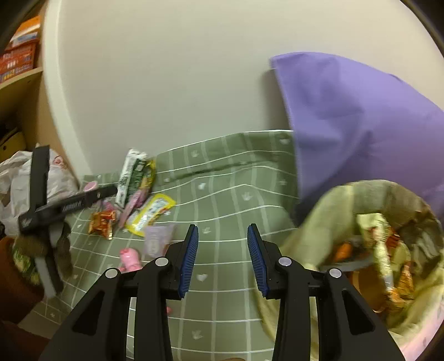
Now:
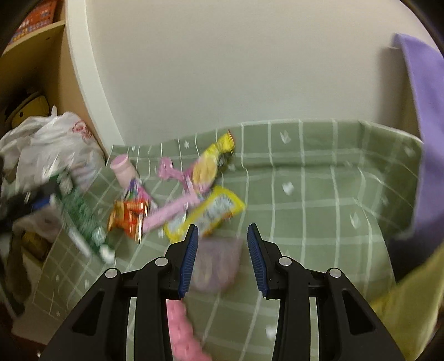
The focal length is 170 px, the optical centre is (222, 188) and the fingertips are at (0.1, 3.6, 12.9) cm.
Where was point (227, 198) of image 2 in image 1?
[163, 199]
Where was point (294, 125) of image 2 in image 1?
[200, 145]
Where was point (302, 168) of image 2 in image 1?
[212, 172]
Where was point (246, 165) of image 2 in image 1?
[177, 177]
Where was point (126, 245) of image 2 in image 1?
[102, 243]
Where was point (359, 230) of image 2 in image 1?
[252, 203]
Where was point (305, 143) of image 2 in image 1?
[208, 155]
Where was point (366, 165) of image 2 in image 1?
[258, 160]
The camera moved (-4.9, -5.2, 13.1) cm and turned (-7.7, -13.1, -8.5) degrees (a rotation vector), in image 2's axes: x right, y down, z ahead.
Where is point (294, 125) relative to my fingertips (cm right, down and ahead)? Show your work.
Match in image 1: (200, 145)
Lens distortion: too large to triangulate
Depth ≈ 20.4 cm
Right of the camera ≈ 9.8 cm
Down from the camera ≈ -8.4 cm
Offset = (right, down, depth) - fingertips = (9.8, -8.4, 20.4) - (0.1, 3.6, 12.9) = (9.7, -12.0, 7.5) cm
If I closed now, would that point be between the fingertips? no
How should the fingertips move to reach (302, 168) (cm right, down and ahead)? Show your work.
Match in image 1: (212, 172)
Lens distortion: too large to triangulate
Depth ≈ 22.6 cm
Right of the camera ≈ 11.6 cm
Down from the camera ≈ -2.8 cm
Offset = (right, down, depth) - fingertips = (11.6, -2.8, 22.6) - (0.1, 3.6, 12.9) = (11.5, -6.4, 9.7) cm
If I closed now, would that point be between the fingertips? no
